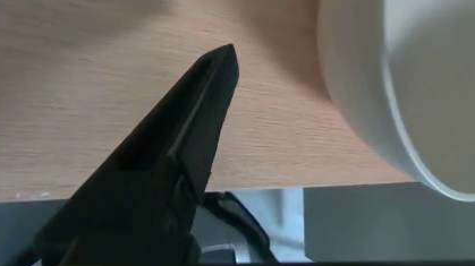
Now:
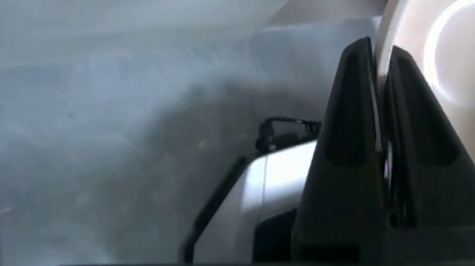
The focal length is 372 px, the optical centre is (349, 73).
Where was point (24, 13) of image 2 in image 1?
out of view
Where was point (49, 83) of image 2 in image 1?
out of view
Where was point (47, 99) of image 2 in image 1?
out of view
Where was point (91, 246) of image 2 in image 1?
out of view
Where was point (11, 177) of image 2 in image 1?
out of view
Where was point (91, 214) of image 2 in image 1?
out of view
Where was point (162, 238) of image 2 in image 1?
out of view
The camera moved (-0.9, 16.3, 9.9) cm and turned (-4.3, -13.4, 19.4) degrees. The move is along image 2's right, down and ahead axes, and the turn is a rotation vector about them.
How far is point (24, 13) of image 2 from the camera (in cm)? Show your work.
Same point in image 1: out of view, so can't triangulate
Depth by eye ≈ 28.4 cm
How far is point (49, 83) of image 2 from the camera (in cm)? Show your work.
Same point in image 1: out of view, so can't triangulate
Depth by eye ≈ 59.5 cm
